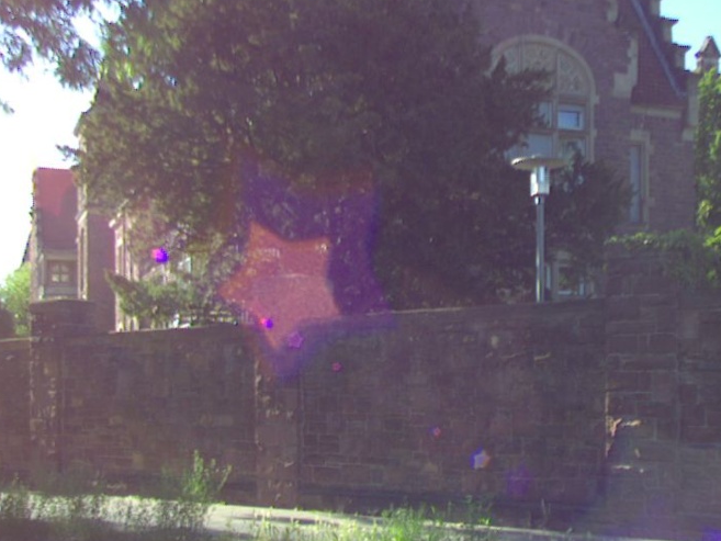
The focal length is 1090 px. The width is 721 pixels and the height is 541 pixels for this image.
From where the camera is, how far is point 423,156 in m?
17.9

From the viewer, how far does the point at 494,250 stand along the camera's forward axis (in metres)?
19.4

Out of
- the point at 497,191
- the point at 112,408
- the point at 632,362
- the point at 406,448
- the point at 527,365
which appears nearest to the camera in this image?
the point at 632,362

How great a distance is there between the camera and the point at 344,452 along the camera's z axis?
12711 millimetres

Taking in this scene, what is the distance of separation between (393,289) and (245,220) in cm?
328

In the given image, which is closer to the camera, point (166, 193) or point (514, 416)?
point (514, 416)

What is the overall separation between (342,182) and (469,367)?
9759mm

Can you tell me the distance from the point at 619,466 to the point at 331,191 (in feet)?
28.1

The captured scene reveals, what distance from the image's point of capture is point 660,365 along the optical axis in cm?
1022

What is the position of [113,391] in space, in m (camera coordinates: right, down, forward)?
(-3.47, 1.66, 15.38)

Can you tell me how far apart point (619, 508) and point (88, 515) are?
5203 millimetres

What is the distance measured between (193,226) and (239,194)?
4.11 meters

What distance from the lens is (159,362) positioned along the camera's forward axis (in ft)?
48.8

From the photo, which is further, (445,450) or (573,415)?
(445,450)

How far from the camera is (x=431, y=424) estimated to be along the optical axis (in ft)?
39.1

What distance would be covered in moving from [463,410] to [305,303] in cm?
270

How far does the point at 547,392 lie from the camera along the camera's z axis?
11.1 m

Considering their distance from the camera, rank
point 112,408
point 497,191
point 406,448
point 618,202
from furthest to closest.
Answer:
point 618,202 → point 497,191 → point 112,408 → point 406,448

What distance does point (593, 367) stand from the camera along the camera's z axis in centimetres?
1079

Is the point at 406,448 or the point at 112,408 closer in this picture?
the point at 406,448

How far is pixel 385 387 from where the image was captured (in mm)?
12391

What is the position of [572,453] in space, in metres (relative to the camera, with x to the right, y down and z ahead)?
(2.13, 1.78, 10.83)

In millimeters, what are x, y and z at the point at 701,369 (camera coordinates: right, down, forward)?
(3161, 891, 10058)
